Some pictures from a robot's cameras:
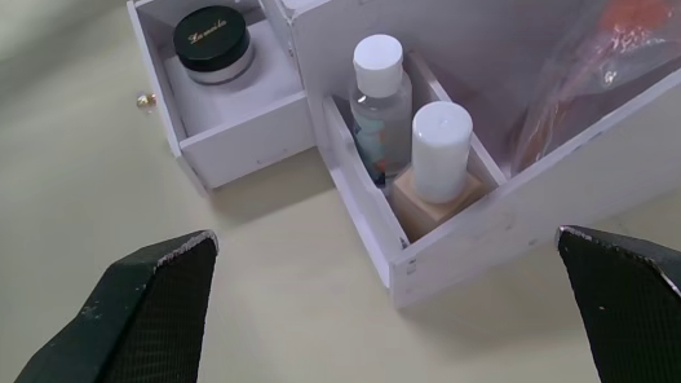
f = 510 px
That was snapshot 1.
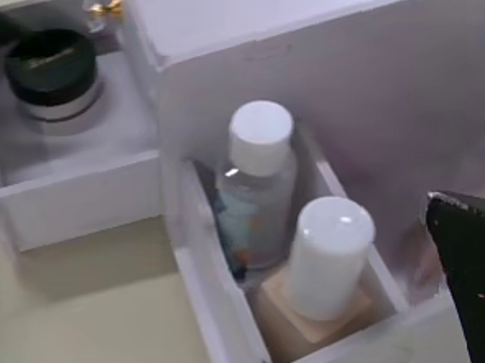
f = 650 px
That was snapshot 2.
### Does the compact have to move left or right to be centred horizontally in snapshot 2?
Right

